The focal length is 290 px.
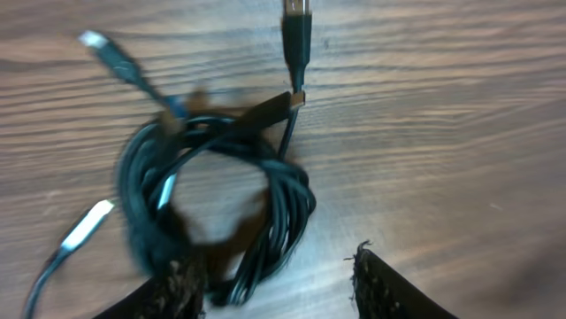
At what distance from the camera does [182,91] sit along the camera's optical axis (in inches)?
6.33

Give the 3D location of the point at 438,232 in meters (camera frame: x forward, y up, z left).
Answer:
(0.199, -0.051, -0.108)

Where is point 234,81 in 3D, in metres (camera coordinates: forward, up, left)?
(0.162, 0.044, 0.028)

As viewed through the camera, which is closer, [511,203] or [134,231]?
[134,231]

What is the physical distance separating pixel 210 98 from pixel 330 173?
85mm

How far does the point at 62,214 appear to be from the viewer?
6.81 inches

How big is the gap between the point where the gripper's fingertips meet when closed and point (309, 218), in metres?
0.094

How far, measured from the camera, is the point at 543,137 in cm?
18.8

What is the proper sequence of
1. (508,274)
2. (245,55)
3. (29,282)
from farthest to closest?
(508,274) → (29,282) → (245,55)

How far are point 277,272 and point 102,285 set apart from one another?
0.116 metres

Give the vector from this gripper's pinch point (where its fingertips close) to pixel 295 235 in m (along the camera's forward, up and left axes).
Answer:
(0.080, -0.012, -0.008)

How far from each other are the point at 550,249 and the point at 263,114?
0.234m

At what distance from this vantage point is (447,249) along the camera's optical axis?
20.4 cm

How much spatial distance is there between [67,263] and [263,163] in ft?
0.471

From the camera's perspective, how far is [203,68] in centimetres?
15.9

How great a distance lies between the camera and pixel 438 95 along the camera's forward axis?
174mm

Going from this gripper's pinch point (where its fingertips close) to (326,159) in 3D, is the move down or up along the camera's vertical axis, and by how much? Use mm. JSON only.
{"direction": "up", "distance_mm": 34}

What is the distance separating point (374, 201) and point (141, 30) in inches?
6.68

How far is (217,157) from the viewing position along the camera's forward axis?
0.172 m

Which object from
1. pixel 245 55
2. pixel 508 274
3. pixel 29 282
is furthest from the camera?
pixel 508 274

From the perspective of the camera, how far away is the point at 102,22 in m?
0.149

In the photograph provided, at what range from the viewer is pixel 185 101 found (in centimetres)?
16.2

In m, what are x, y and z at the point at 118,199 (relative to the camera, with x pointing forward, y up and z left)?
(0.174, -0.024, 0.101)

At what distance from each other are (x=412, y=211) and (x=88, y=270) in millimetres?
216

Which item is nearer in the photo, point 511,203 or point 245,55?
point 245,55

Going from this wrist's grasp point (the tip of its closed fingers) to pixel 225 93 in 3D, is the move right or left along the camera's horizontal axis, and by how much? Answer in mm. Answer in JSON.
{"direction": "left", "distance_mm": 33}

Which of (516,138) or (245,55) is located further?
(516,138)
